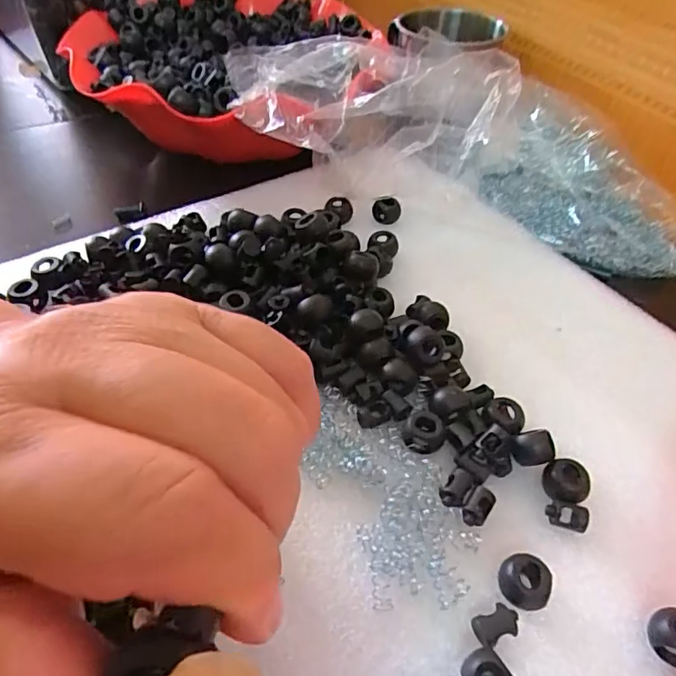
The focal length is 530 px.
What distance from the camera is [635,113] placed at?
1.160 feet

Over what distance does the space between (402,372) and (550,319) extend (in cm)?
9.9

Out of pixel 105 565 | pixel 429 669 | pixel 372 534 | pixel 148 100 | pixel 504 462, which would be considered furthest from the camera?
pixel 148 100

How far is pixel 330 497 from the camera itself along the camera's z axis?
0.207m

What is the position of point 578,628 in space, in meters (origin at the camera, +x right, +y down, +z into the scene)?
(0.081, 0.099, 0.181)

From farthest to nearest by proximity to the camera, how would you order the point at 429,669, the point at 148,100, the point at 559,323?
the point at 148,100, the point at 559,323, the point at 429,669

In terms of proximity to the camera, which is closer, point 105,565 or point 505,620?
point 105,565

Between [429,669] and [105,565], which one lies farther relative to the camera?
[429,669]

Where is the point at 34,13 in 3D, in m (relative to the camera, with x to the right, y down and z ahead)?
(-0.219, -0.234, 0.384)

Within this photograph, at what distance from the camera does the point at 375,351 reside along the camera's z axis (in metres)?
0.241

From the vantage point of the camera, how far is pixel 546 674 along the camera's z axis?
0.170 metres

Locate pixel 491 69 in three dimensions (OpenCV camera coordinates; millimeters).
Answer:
(88, -154, 306)

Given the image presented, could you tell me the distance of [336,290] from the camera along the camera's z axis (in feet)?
0.850

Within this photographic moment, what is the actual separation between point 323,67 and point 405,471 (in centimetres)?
23.3

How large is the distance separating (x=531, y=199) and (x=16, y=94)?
0.414 meters

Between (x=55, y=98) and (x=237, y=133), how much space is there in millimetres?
227

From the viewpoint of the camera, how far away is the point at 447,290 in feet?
0.943

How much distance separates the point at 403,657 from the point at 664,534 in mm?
114

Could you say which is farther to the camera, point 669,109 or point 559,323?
point 669,109

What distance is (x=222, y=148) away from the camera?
1.108 ft

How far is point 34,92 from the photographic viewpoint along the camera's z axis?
1.456 ft

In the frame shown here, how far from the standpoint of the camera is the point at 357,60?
30.7 cm
